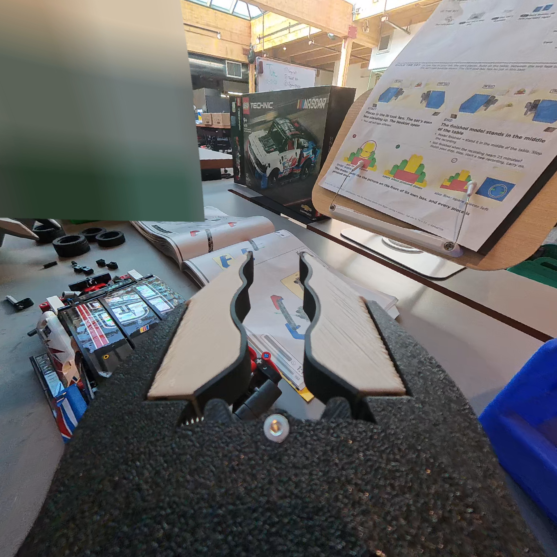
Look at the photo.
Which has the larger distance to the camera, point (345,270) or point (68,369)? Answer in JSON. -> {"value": "point (345,270)"}
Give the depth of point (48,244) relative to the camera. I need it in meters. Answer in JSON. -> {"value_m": 0.412}
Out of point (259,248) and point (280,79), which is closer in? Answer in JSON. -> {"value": "point (259,248)"}
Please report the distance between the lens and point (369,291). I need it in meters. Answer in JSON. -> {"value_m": 0.335}
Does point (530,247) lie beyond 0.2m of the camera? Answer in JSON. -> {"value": true}
